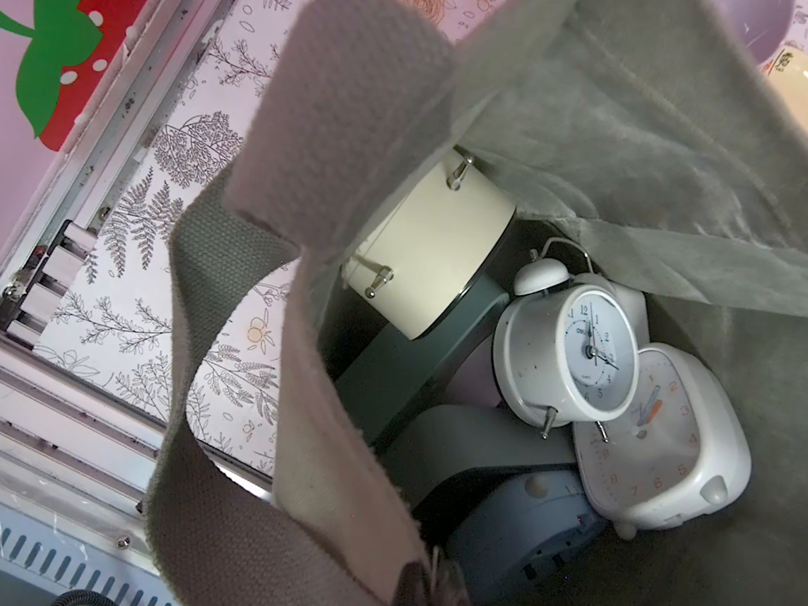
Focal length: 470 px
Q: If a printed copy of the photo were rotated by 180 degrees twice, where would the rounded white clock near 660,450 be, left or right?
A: right
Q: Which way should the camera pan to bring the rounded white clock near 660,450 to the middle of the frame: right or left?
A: right
